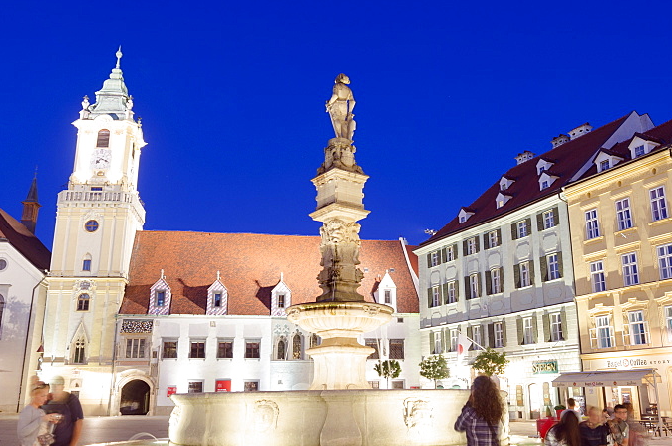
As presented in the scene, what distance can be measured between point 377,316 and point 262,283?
38.2 metres

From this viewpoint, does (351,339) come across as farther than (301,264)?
No

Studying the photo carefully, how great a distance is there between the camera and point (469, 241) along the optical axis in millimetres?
41681

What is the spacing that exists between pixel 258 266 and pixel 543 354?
79.6 feet

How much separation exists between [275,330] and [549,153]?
899 inches

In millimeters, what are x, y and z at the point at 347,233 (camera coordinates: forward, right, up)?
(13595, 239, -236)

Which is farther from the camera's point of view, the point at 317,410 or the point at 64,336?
the point at 64,336

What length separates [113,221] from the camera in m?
48.6

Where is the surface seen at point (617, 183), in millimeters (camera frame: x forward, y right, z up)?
(32577, 14207, 2008)

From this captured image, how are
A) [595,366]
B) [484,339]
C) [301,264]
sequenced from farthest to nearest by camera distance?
1. [301,264]
2. [484,339]
3. [595,366]

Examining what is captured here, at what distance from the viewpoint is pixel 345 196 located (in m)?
13.8

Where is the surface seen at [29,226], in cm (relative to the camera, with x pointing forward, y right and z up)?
(7002, -3405, -45)

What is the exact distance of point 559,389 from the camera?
33.9m

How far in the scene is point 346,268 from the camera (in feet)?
43.2

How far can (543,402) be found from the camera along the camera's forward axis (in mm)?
35203

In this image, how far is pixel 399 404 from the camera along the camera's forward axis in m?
9.83

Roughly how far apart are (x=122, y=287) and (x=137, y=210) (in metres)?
7.87

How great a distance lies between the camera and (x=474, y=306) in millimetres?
40538

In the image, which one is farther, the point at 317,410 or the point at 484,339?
the point at 484,339

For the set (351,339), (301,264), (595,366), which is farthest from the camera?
(301,264)

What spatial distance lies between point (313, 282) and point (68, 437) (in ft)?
142

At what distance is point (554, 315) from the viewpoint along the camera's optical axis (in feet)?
114

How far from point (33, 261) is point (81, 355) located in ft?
34.2
